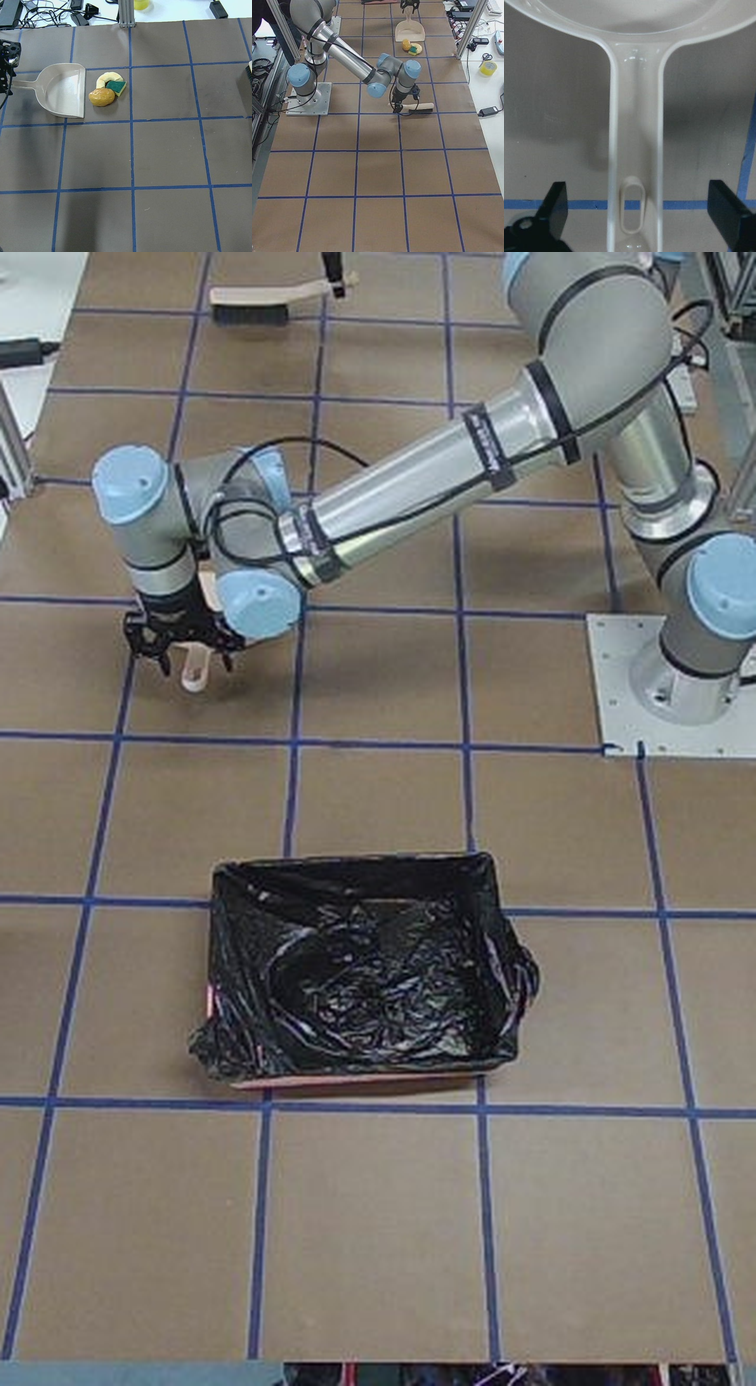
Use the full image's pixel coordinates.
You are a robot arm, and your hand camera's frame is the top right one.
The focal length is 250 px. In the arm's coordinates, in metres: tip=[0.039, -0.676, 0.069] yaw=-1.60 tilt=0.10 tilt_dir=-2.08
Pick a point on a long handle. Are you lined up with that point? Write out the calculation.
Long handle: at (635, 157)
Where the gripper would land: (631, 164)
Error right in the picture ≈ 0.003 m
Error up in the picture ≈ 0.005 m
Picture right, in the arm's axes = (cos(yaw), sin(yaw)) = (cos(-1.60), sin(-1.60)) = (-0.029, -1.000)
Picture up, in the arm's axes = (-sin(yaw), cos(yaw)) = (1.000, -0.029)
Move = error right × picture right + error up × picture up = 0.003 × (-0.029, -1.000) + 0.005 × (1.000, -0.029) = (0.005, -0.003) m
Goal = tip + move = (0.039, -0.676) + (0.005, -0.003) = (0.044, -0.679) m
Distance to move = √(0.005² + (-0.003)²) = 0.006 m
Lined up (within 0.02 m)? 0.006 < 0.02, so yes
